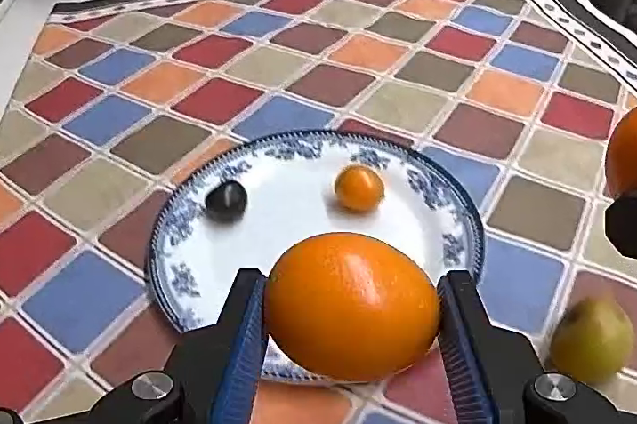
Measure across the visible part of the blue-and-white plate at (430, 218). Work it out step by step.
Actual span ≈ 21.8 cm
Edges: (149, 247), (464, 189)
Span in the image = √((464 − 149)² + (247 − 189)²) = 320 px
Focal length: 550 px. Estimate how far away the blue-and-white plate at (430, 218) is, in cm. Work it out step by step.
Distance from the camera = focal length × actual span / span in the image = 550 × 21.8 / 320 = 37.5 cm
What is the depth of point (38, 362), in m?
0.271
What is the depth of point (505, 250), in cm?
35.4
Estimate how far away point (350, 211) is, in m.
0.379
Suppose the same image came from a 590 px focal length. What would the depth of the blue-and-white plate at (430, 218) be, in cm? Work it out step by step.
Distance from the camera = focal length × actual span / span in the image = 590 × 21.8 / 320 = 40.2 cm
